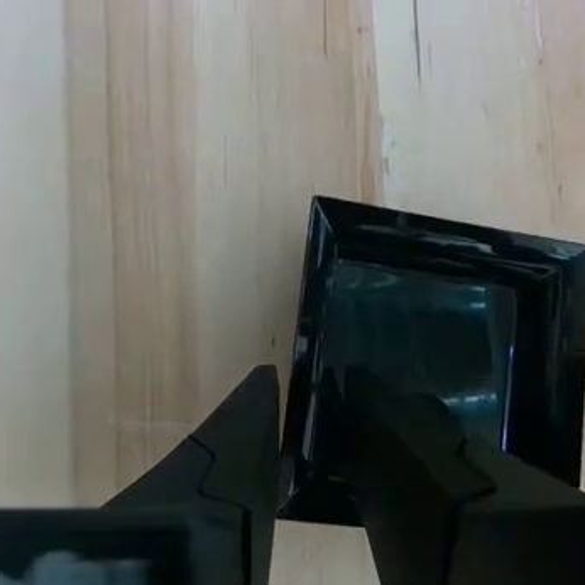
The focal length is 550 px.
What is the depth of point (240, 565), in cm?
5.6
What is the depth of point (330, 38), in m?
0.130
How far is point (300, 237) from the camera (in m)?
0.122
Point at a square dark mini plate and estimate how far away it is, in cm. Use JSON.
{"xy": [445, 303], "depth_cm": 11.6}
